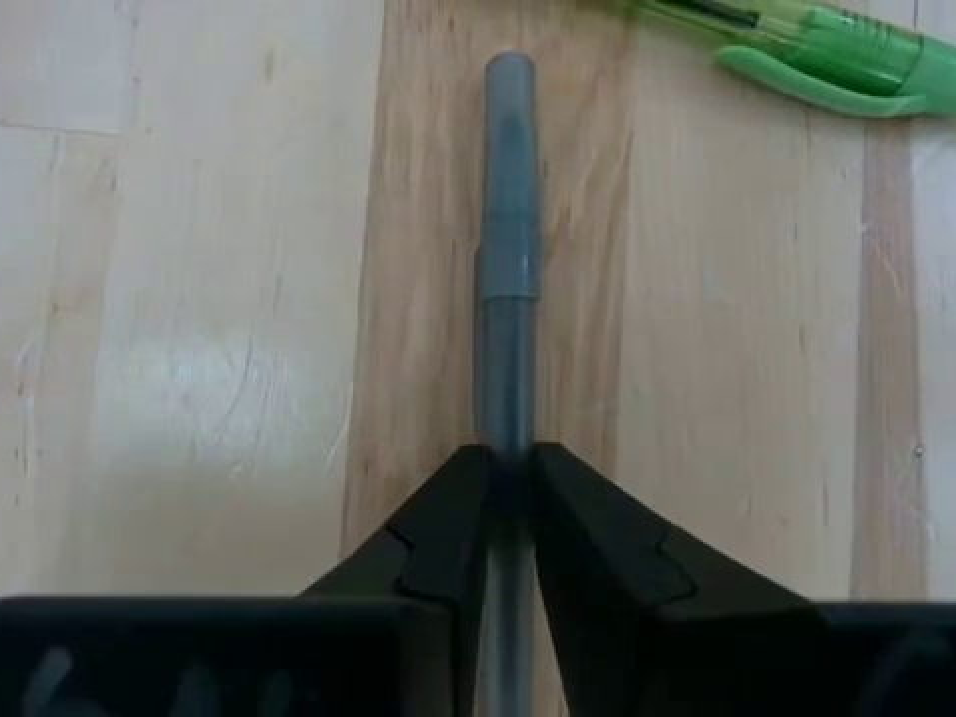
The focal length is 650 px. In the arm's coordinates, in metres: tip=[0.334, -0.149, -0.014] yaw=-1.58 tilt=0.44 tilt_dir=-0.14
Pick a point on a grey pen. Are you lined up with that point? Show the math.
Grey pen: pixel (506, 238)
Spot straight below the gripper: (512, 477)
Gap right in the picture: about -0.002 m
Gap up in the picture: about 0.038 m
Picture right, in the arm's axes = (cos(yaw), sin(yaw)) = (cos(-1.58), sin(-1.58)) = (-0.009, -1.000)
Picture up, in the arm's axes = (-sin(yaw), cos(yaw)) = (1.000, -0.009)
Move = gap right * picture right + gap up * picture up = -0.002 * (-0.009, -1.000) + 0.038 * (1.000, -0.009) = (0.038, 0.002) m
New position = tip + move = (0.334, -0.149) + (0.038, 0.002) = (0.372, -0.147) m
Distance to move = sqrt(0.038^2 + 0.002^2) = 0.038 m
Lined up (within 0.02 m)? 0.038 >= 0.02, so no
